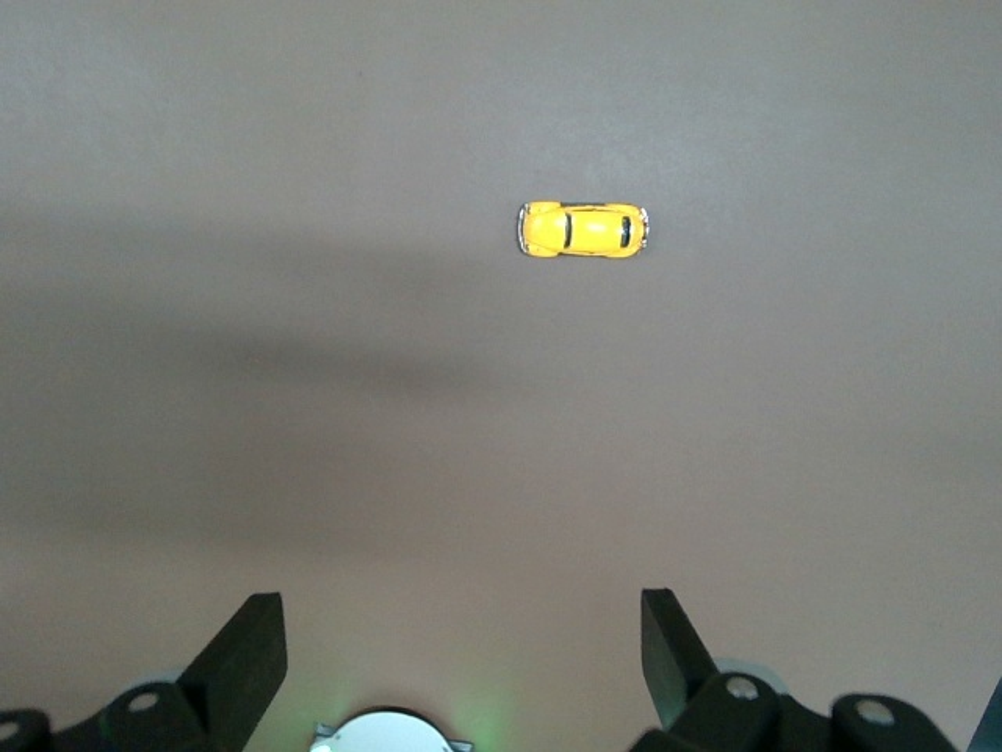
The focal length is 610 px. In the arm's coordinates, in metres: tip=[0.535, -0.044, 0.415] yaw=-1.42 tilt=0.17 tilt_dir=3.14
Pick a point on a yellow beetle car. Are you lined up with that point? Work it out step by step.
Yellow beetle car: pixel (555, 227)
Going straight down, the gripper lands at: (499, 319)
Error right in the picture ≈ 0.048 m
Error up in the picture ≈ 0.083 m
Picture right, in the arm's axes = (cos(yaw), sin(yaw)) = (cos(-1.42), sin(-1.42)) = (0.150, -0.989)
Picture up, in the arm's axes = (-sin(yaw), cos(yaw)) = (0.989, 0.150)
Move = error right · picture right + error up · picture up = 0.048 · (0.150, -0.989) + 0.083 · (0.989, 0.150) = (0.089, -0.035) m
Goal = tip + move = (0.535, -0.044) + (0.089, -0.035) = (0.624, -0.079) m
Distance to move = √(0.089² + (-0.035)²) = 0.096 m
Lined up (within 0.02 m)? 0.096 ≥ 0.02, so no
